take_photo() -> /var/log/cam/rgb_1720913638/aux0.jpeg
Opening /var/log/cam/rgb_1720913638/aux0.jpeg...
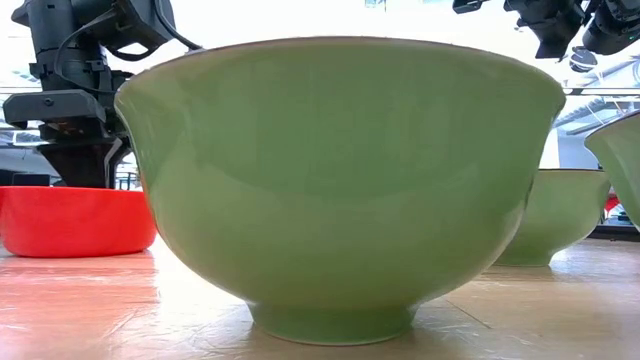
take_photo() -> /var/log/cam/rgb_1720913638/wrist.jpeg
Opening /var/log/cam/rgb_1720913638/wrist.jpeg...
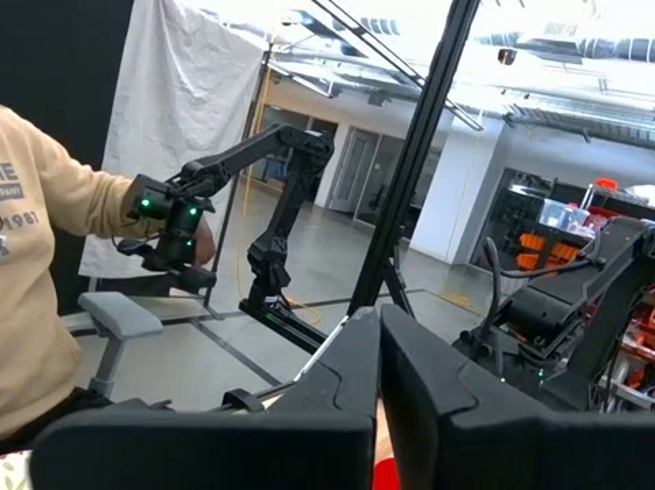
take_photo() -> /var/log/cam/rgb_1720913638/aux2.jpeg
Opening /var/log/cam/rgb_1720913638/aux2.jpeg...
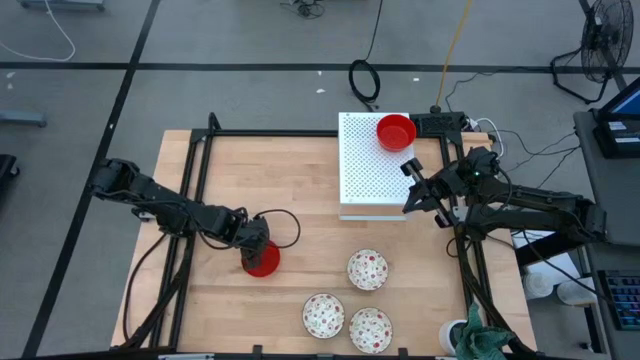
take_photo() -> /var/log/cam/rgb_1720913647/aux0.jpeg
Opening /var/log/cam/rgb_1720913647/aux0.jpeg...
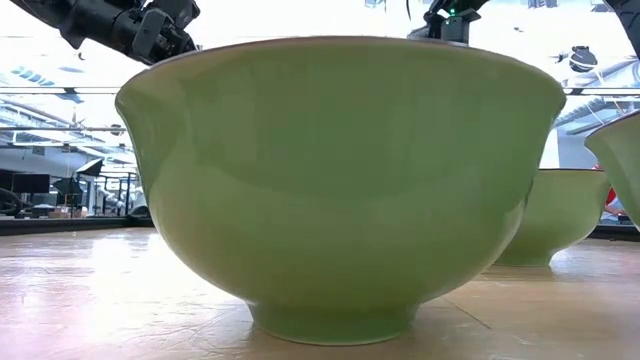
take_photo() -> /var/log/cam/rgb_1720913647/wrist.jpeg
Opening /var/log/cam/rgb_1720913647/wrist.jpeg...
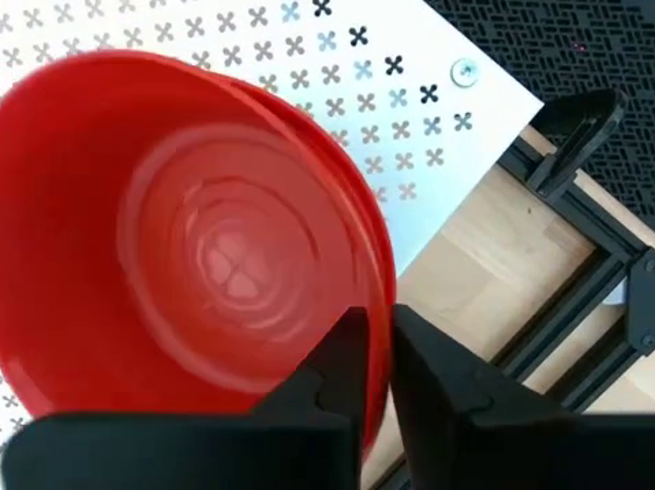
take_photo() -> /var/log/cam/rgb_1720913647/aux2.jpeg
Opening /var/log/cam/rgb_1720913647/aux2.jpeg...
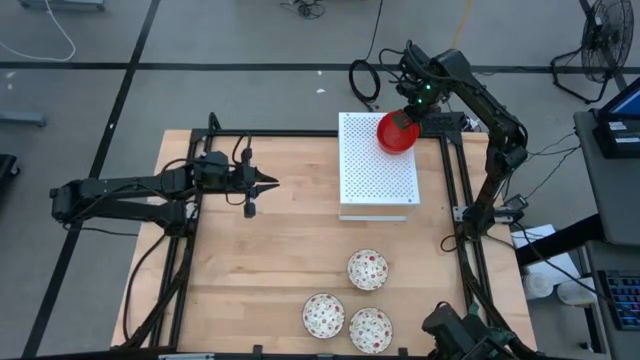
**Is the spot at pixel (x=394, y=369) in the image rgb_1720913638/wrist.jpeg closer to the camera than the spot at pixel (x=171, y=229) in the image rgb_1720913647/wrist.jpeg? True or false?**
true

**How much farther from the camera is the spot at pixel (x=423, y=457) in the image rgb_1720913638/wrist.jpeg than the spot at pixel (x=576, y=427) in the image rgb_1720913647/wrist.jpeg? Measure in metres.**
0.03

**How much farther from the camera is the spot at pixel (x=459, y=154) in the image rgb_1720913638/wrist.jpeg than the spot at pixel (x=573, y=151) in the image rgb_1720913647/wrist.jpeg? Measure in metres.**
5.30

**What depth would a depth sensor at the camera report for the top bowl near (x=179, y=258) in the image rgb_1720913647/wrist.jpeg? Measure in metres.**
0.14

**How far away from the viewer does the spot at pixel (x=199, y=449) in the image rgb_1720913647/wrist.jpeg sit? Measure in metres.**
0.03

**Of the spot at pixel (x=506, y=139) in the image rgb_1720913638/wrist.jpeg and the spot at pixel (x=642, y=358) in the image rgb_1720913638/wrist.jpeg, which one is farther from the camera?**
spot at pixel (x=506, y=139) in the image rgb_1720913638/wrist.jpeg

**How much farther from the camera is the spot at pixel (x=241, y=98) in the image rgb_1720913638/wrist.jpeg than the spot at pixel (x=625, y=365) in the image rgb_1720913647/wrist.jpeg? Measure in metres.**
2.62

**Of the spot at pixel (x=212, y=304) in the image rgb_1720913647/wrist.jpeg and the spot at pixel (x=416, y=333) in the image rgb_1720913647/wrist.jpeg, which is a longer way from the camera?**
spot at pixel (x=212, y=304) in the image rgb_1720913647/wrist.jpeg

